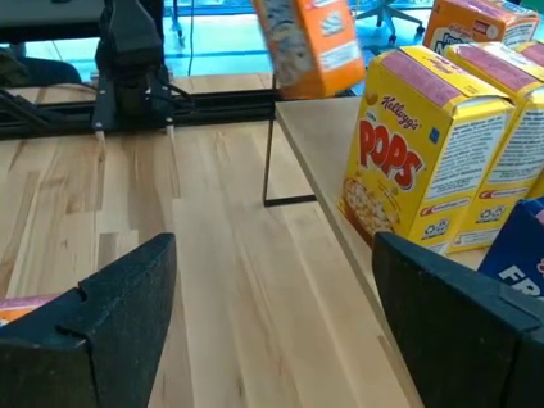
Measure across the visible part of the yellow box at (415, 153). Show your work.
True size ~ 8.0 cm
Edge pixels: (356, 126), (479, 183)
Size in the image = sqrt((479 - 356)**2 + (183 - 126)**2) = 136 px
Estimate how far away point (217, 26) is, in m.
3.20
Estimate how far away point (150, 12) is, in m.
0.94
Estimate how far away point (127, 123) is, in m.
0.65
